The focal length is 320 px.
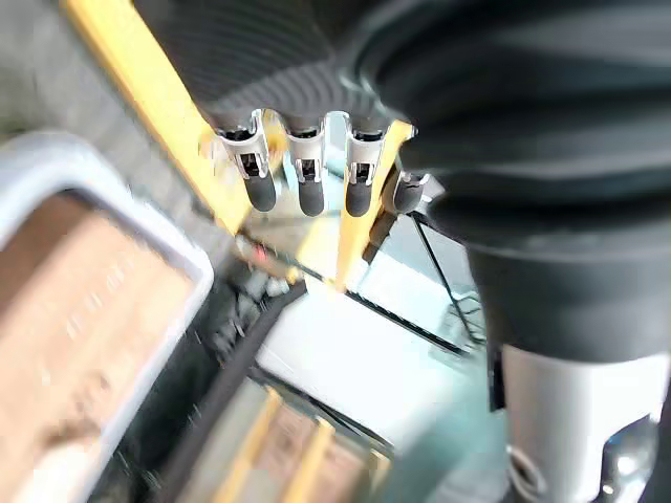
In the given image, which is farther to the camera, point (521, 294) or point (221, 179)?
point (221, 179)

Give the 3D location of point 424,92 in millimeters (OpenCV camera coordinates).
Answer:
(14, -30, 56)

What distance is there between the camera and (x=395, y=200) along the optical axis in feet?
0.52

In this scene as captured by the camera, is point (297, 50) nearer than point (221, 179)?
Yes

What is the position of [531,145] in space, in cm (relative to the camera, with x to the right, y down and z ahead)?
(2.6, -1.7, 4.4)

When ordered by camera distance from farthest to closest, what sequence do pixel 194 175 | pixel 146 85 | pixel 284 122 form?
pixel 194 175, pixel 146 85, pixel 284 122

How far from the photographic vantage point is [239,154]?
0.447ft

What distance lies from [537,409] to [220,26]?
97 millimetres

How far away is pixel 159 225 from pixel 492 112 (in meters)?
0.50

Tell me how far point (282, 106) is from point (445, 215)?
0.06 meters

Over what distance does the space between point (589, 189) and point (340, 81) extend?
54 mm

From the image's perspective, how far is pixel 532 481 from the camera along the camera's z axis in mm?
64

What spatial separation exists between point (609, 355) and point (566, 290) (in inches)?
0.51

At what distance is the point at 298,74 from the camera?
73mm

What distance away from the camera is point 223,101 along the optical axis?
88mm

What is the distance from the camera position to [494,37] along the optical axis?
0.04m

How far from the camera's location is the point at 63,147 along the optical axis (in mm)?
276

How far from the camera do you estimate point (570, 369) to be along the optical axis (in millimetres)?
53

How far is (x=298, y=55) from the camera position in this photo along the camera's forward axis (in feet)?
0.22

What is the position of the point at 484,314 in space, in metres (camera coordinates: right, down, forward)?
(0.030, 0.011, 0.067)

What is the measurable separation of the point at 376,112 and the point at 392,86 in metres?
0.03

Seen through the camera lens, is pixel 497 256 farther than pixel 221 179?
No

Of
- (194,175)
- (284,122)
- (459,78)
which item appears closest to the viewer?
(459,78)
